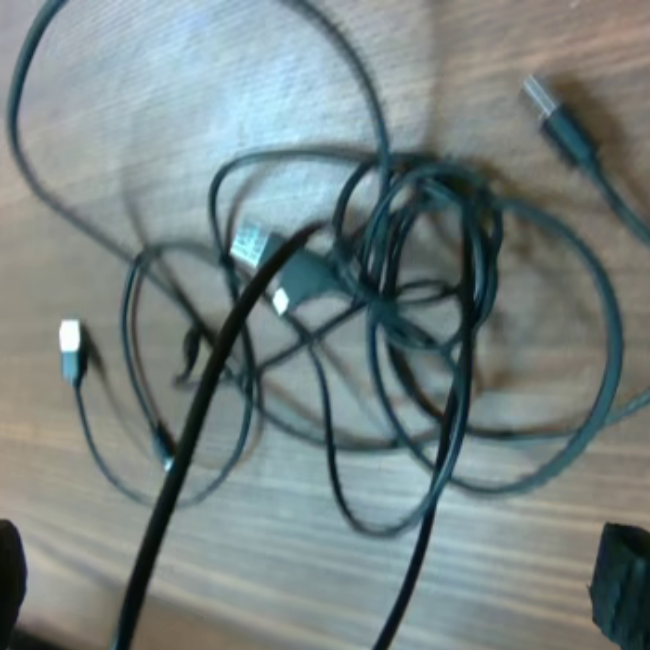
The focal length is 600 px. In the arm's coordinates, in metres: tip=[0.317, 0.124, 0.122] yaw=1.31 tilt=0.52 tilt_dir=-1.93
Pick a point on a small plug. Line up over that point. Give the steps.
Small plug: at (75, 351)
Spot straight below the gripper: (520, 309)
Error right in the image ≈ -0.237 m
Error up in the image ≈ -0.069 m
Image right, in the arm's axes = (cos(yaw), sin(yaw)) = (cos(1.31), sin(1.31)) = (0.258, 0.966)
Image up, in the arm's axes = (-sin(yaw), cos(yaw)) = (-0.966, 0.258)
Move = error right · image right + error up · image up = -0.237 · (0.258, 0.966) + (-0.069) · (-0.966, 0.258) = (0.006, -0.247) m
Goal = tip + move = (0.317, 0.124) + (0.006, -0.247) = (0.323, -0.123) m
Distance to move = √(0.006² + (-0.247)²) = 0.247 m
Lined up before moving (within 0.02 m)? 0.247 ≥ 0.02, so no
